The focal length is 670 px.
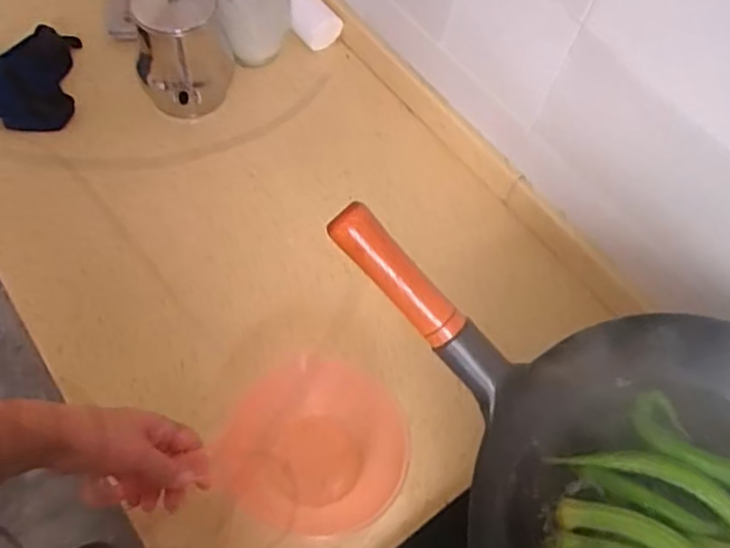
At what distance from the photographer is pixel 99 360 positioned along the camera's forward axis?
0.72 meters

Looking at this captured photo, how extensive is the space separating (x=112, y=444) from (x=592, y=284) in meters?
0.55

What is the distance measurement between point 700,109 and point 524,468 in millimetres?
340

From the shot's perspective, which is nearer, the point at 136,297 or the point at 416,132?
the point at 136,297

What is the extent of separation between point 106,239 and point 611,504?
62.3cm

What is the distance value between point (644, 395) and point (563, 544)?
14.6 cm

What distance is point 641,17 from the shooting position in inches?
22.74

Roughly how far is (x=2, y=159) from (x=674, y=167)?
79.1 cm

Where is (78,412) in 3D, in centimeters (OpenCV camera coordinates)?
(-23.1, 11.1, 53.8)

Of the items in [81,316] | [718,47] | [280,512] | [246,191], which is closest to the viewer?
[718,47]

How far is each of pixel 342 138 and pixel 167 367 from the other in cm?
37.3

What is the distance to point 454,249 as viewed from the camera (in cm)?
83.5

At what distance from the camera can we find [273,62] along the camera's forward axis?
0.96 meters

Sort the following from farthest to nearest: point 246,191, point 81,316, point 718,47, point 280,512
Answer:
point 246,191 → point 81,316 → point 280,512 → point 718,47

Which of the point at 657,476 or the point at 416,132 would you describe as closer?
the point at 657,476

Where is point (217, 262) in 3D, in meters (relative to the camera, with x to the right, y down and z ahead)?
(-0.178, -0.015, 0.803)

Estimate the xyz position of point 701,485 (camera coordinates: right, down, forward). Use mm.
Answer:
(280, 175, 586)

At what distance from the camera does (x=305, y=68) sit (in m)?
0.95

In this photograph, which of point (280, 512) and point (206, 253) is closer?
point (280, 512)

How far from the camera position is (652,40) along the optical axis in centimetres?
58.2

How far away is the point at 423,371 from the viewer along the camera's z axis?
0.75 meters

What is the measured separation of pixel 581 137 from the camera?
716mm

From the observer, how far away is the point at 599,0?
1.984 feet
